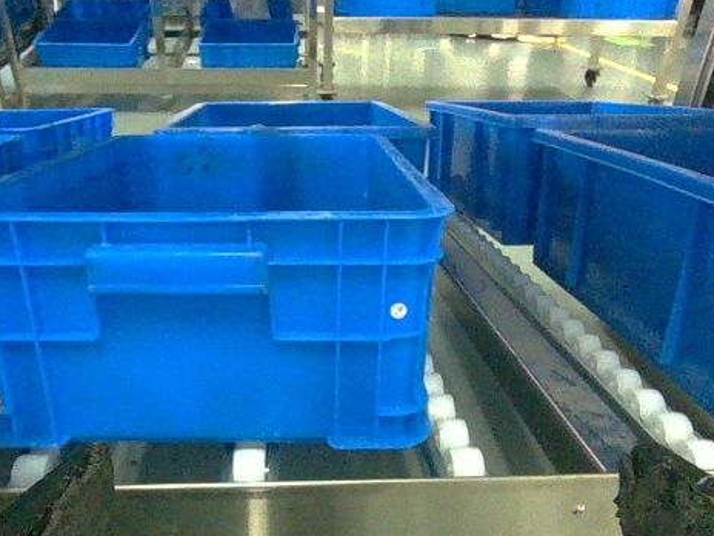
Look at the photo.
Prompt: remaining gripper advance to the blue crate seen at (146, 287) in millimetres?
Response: 241 mm

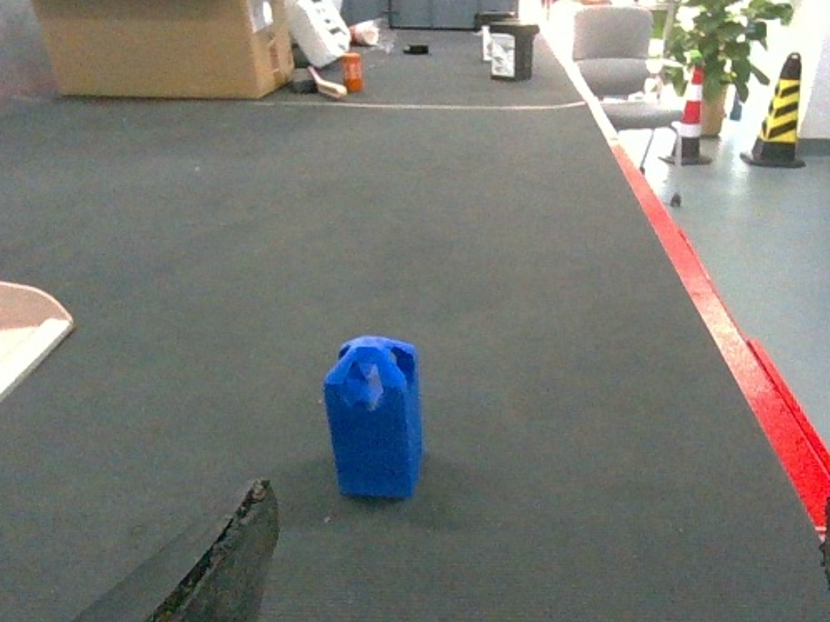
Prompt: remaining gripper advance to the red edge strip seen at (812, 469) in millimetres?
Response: 257 mm

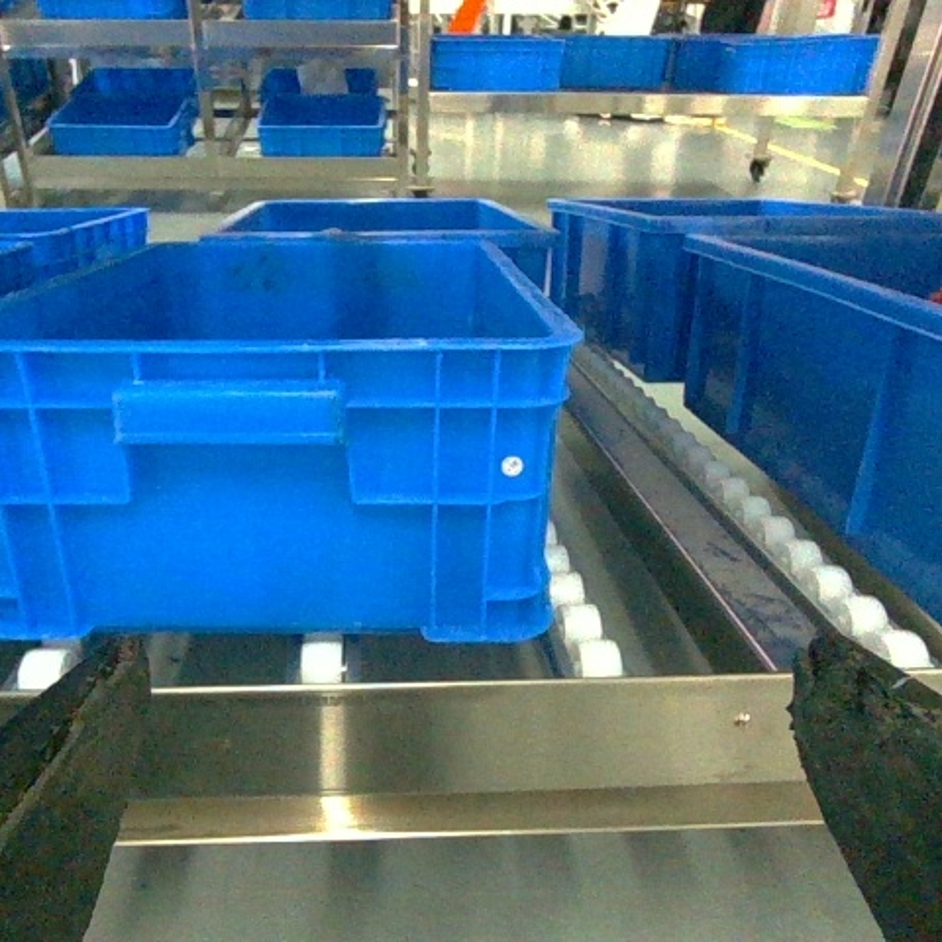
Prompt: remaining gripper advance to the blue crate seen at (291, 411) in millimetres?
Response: 241 mm

